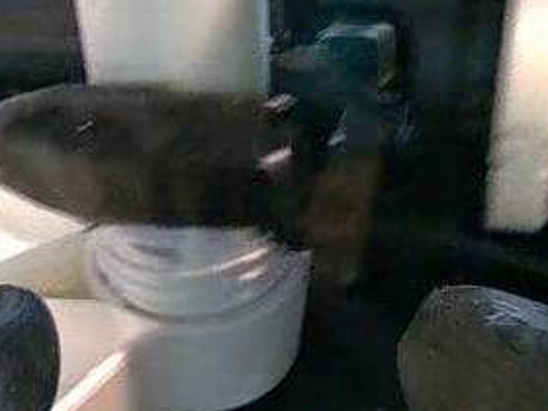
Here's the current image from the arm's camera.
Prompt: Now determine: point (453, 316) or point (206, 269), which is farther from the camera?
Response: point (206, 269)

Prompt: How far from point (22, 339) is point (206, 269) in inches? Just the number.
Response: 2.2

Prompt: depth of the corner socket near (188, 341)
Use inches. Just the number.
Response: 5.9

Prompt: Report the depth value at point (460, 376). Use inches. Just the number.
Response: 3.5

